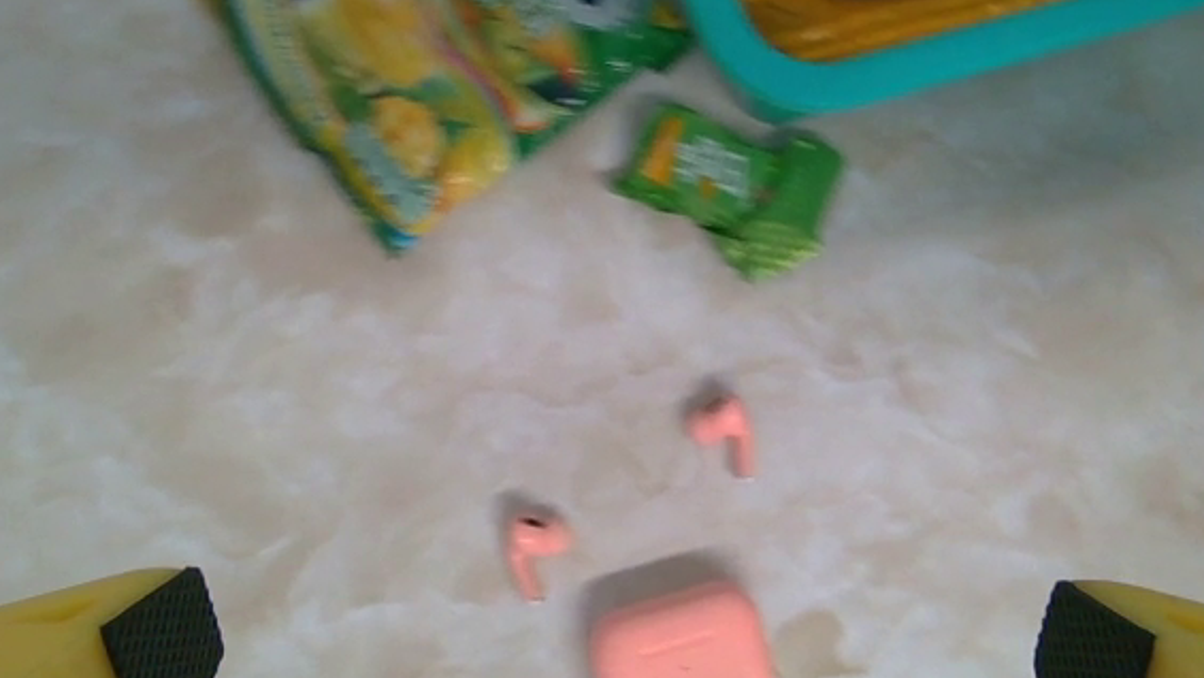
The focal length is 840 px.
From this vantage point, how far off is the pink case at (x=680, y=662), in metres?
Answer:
0.276
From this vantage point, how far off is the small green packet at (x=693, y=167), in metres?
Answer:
0.313
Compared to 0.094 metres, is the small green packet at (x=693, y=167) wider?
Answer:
Nope.
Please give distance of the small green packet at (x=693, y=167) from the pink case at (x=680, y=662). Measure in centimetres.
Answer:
17.3
